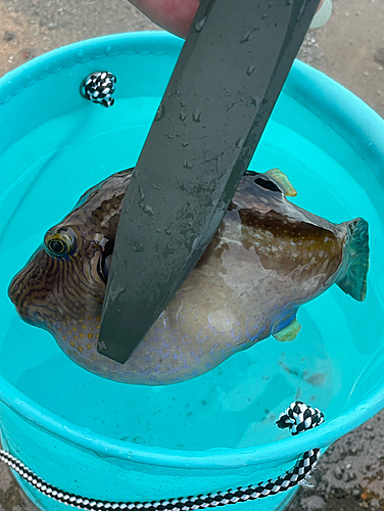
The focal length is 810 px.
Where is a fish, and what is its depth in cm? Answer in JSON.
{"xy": [210, 294], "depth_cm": 41.5}
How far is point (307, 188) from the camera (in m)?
0.621
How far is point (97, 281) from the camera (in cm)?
40.6
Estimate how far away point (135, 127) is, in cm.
61.9
